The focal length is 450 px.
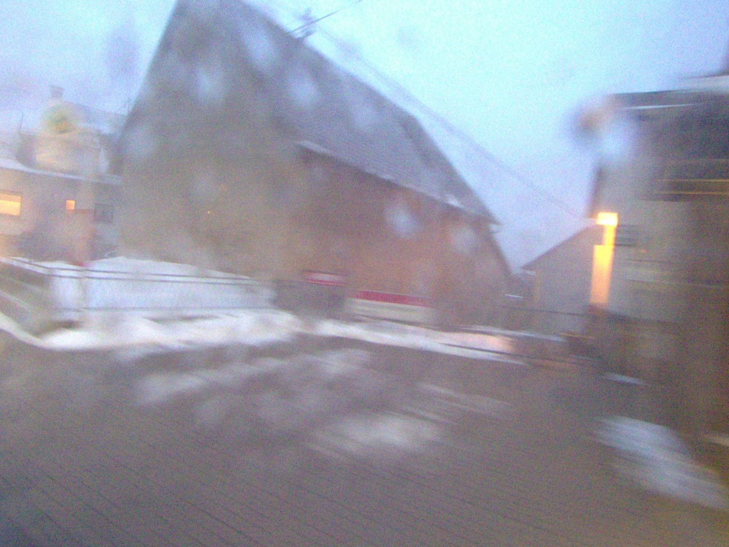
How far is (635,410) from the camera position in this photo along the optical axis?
5704mm

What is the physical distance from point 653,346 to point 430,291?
12.6ft

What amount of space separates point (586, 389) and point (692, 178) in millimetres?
4220

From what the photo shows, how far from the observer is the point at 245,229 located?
11.6m

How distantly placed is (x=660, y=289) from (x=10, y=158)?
2824cm

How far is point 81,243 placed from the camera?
6.08m

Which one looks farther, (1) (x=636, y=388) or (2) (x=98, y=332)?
(1) (x=636, y=388)

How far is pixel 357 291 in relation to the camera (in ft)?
31.1

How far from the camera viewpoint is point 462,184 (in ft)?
3.81

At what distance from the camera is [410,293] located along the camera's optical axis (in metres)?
9.09

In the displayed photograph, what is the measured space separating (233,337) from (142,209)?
361 inches

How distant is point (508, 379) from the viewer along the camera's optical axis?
6.84m

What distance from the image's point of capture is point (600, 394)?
6301mm

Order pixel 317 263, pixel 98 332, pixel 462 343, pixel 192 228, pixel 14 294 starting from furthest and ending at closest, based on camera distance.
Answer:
pixel 317 263 → pixel 192 228 → pixel 462 343 → pixel 14 294 → pixel 98 332

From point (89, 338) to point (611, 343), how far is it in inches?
323

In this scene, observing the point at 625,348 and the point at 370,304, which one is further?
the point at 370,304

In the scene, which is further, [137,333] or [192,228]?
[192,228]

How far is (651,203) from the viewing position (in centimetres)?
765

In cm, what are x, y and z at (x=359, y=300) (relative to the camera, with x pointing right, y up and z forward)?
(-10, -55, 947)

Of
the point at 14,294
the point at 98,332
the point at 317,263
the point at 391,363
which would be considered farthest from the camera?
the point at 317,263

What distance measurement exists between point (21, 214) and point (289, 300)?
21.2m

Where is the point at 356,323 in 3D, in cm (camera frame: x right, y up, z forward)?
(-16, -101, 939)

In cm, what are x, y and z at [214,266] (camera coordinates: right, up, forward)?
(-421, 17, 1258)
